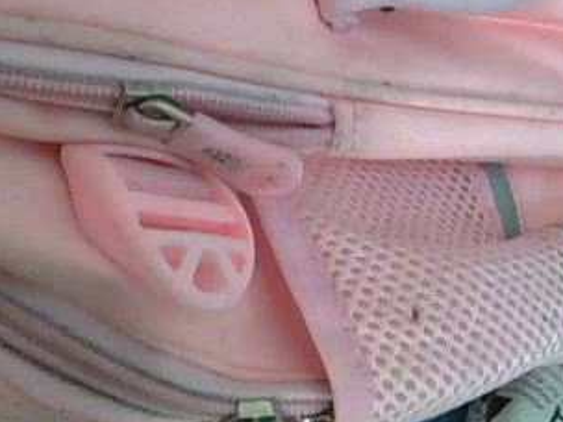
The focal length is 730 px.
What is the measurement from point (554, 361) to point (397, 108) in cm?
7.0

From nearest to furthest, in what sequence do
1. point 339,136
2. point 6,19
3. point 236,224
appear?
point 6,19 < point 236,224 < point 339,136

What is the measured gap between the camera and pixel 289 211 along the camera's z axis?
0.150 metres

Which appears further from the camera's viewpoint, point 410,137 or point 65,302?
point 410,137

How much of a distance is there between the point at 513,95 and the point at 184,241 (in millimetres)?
110

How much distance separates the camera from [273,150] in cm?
14.1

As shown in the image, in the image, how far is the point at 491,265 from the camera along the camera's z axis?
0.174 metres

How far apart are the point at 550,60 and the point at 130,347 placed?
146 mm

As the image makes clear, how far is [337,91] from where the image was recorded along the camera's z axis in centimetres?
15.3

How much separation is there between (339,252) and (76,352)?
58 millimetres

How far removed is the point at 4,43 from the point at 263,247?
62mm

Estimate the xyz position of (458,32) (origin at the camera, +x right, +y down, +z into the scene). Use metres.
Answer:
(0.042, -0.044, 0.187)

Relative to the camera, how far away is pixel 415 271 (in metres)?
0.159

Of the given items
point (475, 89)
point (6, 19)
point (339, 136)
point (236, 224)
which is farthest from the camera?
point (475, 89)

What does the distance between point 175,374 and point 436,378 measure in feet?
0.185

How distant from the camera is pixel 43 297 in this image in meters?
0.115

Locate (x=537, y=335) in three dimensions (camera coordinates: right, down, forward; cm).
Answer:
(5.6, 2.8, 17.2)

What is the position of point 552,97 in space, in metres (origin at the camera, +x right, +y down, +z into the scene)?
(0.070, -0.030, 0.205)

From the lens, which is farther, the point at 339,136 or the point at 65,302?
the point at 339,136

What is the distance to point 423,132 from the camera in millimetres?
176

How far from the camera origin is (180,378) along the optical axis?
12.4cm

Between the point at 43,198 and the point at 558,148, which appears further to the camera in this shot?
the point at 558,148

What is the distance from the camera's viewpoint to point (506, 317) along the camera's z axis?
0.167 m
